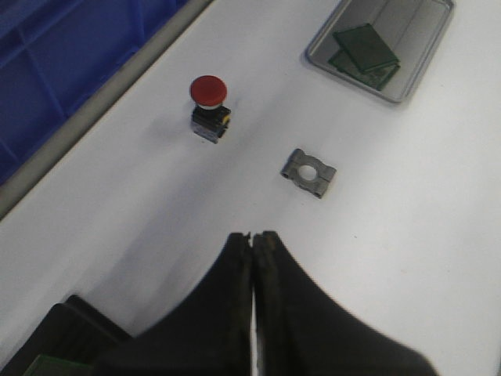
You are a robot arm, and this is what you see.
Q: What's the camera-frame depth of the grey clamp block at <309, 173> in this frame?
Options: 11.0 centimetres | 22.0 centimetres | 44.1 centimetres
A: 44.1 centimetres
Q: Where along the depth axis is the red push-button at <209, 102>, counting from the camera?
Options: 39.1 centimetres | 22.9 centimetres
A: 39.1 centimetres
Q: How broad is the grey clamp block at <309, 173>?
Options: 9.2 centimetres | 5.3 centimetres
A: 5.3 centimetres
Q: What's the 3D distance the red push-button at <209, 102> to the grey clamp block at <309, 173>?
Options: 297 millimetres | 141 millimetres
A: 141 millimetres
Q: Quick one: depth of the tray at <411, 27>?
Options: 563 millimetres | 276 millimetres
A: 563 millimetres
